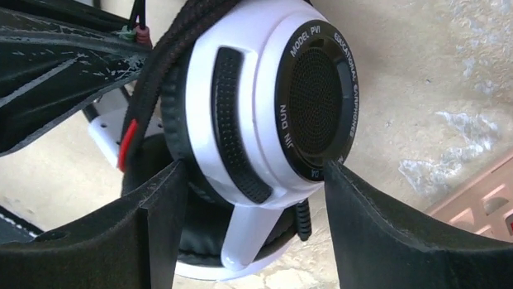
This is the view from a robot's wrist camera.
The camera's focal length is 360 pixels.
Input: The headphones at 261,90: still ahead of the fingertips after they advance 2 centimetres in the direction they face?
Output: no
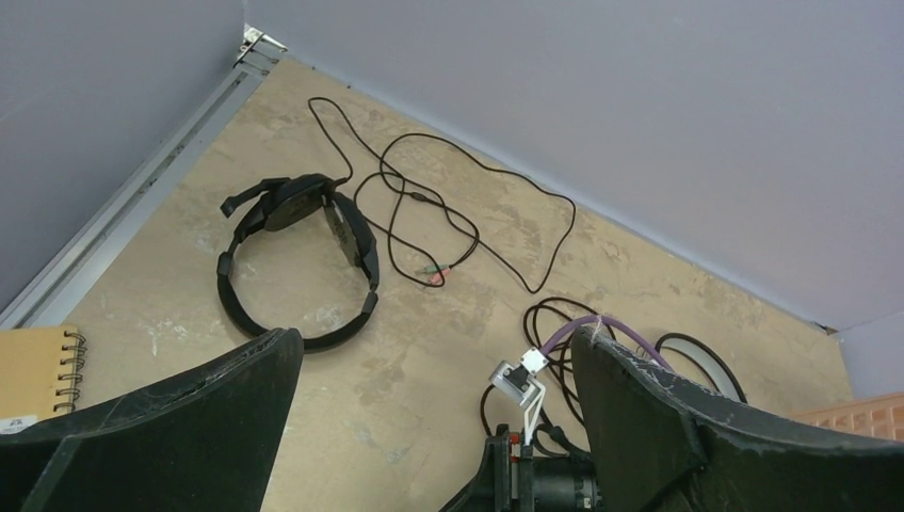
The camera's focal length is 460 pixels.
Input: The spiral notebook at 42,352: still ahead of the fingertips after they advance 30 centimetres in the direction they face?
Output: no
